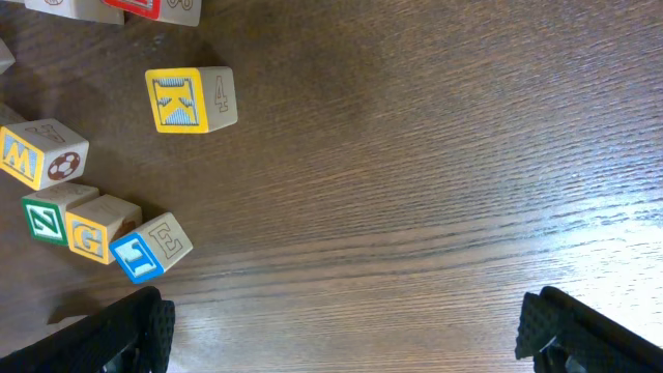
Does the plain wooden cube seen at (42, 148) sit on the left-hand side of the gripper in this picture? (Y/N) Y
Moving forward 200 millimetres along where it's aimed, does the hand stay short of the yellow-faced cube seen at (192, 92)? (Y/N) N
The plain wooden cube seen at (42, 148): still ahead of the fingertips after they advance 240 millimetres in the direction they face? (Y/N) N
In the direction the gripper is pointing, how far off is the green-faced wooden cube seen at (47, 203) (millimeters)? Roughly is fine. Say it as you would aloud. One hundred eleven millimetres
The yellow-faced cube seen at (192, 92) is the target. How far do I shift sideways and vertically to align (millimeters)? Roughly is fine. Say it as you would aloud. Sixty-four millimetres to the left, forty-six millimetres up
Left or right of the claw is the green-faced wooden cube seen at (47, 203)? Left
